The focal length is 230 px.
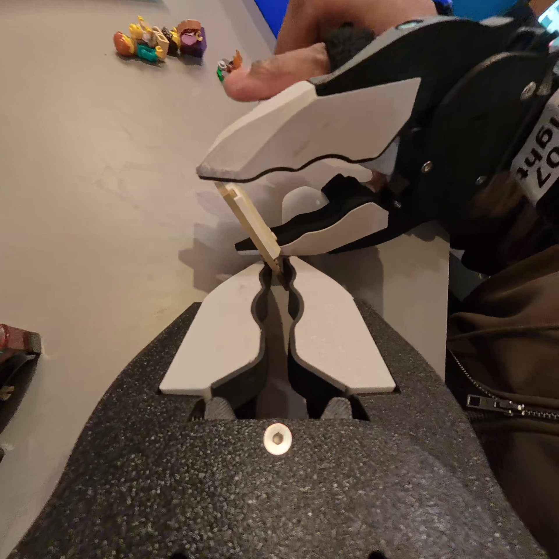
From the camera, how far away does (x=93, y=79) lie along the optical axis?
16.3cm

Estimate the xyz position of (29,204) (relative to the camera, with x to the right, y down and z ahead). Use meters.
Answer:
(-0.133, -0.040, 0.124)

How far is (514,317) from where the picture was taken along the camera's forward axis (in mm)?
220

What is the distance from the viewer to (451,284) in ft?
1.31

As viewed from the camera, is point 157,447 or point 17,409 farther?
point 17,409

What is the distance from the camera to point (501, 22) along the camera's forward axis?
8.2 centimetres

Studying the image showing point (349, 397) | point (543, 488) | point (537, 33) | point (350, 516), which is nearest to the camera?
point (350, 516)

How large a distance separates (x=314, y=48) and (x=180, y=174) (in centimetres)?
11.3

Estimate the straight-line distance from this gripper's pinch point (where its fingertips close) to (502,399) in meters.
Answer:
0.22

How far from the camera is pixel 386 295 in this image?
220 mm

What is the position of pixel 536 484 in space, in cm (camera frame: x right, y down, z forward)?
(17.6, 14.1, 16.1)

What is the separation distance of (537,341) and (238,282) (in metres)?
0.25

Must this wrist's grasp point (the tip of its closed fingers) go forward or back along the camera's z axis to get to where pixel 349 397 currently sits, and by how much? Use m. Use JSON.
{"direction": "back", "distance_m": 0.082}

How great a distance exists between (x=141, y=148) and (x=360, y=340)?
0.19 meters

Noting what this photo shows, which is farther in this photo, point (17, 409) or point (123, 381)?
point (17, 409)

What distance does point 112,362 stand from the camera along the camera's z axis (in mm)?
118

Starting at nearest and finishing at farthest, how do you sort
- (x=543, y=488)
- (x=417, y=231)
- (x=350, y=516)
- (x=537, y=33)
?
1. (x=350, y=516)
2. (x=537, y=33)
3. (x=543, y=488)
4. (x=417, y=231)

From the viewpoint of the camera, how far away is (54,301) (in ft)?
0.38

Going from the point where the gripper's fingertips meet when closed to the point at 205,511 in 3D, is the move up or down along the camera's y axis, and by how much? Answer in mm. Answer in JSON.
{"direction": "down", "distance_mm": 49}

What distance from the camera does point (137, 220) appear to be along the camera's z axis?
14.6cm

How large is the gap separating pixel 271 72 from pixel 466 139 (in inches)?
3.62

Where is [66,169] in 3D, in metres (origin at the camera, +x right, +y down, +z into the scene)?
(-0.125, -0.064, 0.138)

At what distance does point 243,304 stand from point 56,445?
10.2 centimetres

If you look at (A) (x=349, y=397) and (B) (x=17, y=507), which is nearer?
(A) (x=349, y=397)

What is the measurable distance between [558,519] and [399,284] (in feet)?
0.58

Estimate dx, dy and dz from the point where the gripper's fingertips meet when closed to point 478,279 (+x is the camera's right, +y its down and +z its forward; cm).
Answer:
(35.8, 0.9, 27.7)

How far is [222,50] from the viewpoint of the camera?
23.5cm
